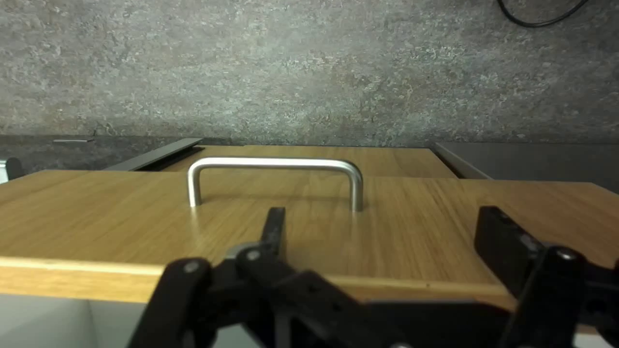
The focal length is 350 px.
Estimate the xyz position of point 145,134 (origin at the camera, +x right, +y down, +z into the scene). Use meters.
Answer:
(-0.476, -0.116, 1.024)

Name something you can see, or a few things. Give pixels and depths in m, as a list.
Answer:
- drawer [319, 232]: 0.182 m

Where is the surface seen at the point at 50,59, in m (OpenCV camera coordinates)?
(-0.731, -0.323, 0.997)

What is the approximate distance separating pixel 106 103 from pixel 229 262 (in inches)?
42.44

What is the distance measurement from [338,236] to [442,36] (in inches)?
32.23

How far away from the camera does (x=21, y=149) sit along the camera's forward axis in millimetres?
797

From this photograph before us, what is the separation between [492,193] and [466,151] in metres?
0.52

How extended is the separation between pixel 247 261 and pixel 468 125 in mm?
908

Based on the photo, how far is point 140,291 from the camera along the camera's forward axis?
0.16 m

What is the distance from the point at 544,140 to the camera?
887mm

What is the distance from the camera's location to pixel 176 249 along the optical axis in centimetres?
16.7

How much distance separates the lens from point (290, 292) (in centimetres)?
9.1

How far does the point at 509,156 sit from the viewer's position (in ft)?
2.15

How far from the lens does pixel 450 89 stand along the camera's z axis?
34.69 inches

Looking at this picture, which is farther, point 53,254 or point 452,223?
point 452,223

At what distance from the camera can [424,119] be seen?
0.91m

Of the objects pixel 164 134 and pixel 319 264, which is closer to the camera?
pixel 319 264

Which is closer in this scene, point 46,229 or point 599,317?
point 599,317
